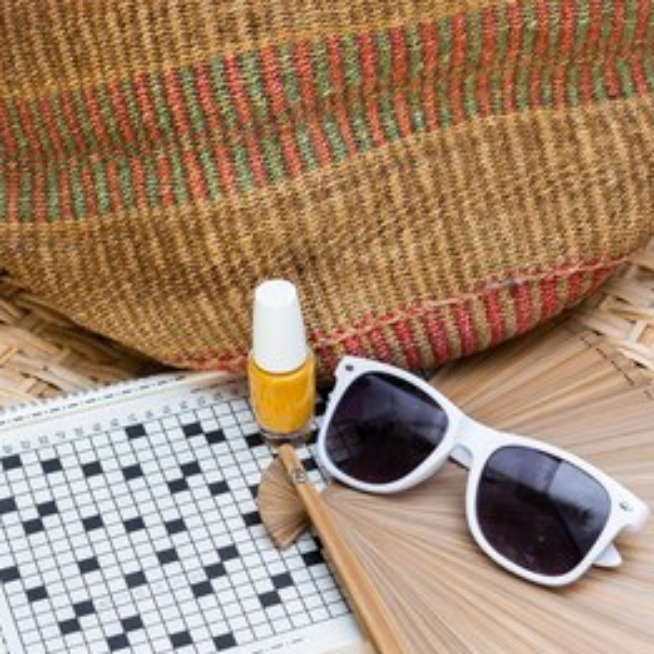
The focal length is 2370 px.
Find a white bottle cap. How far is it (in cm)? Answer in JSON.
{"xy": [279, 329], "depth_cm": 95.2}
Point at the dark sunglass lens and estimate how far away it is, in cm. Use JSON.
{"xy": [539, 509], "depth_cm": 96.0}
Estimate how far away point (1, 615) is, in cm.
93.7
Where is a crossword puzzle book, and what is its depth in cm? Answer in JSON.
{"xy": [124, 562], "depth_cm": 96.0}
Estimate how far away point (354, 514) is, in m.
0.968
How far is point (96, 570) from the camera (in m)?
0.957
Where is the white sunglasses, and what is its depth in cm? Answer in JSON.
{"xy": [504, 472], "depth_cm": 97.3}
